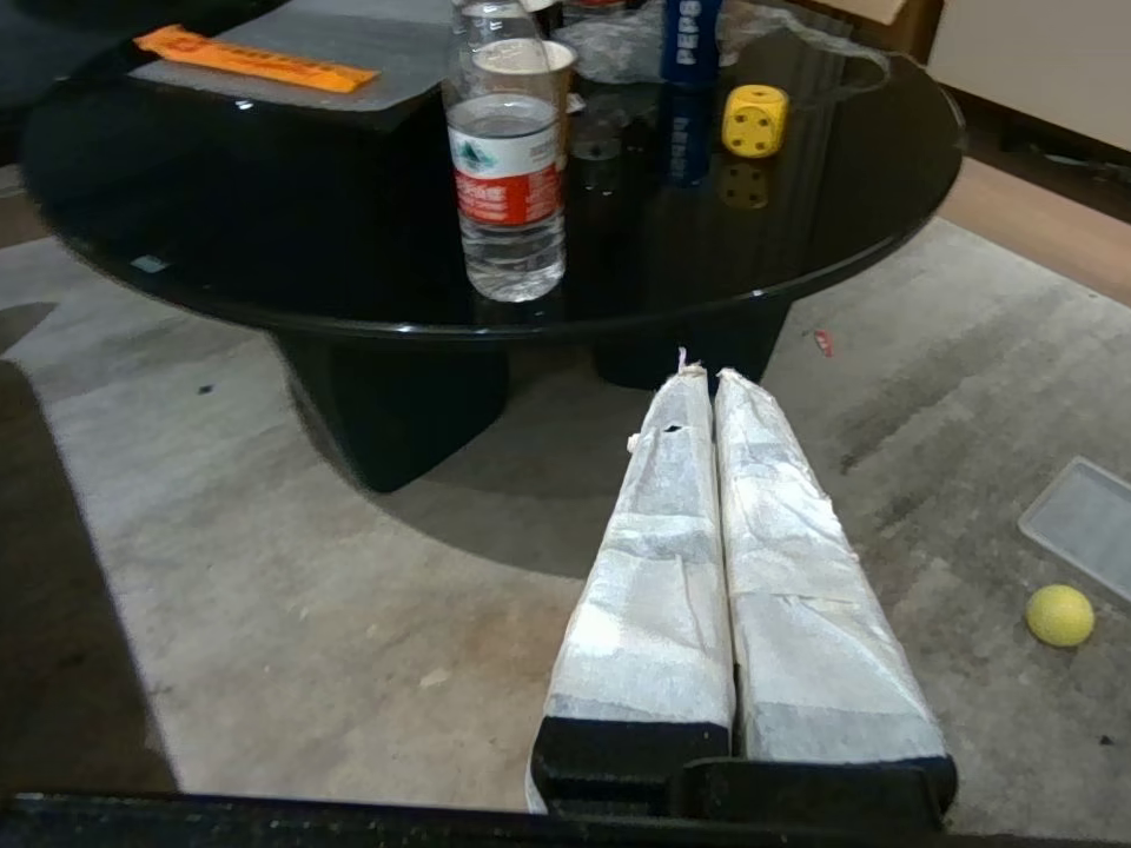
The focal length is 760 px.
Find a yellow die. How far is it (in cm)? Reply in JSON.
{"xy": [759, 101], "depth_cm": 67.4}
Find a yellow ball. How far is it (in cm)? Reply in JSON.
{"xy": [1057, 614], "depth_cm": 80.2}
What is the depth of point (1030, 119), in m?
1.786
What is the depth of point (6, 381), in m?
1.070
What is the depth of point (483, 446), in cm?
101.1
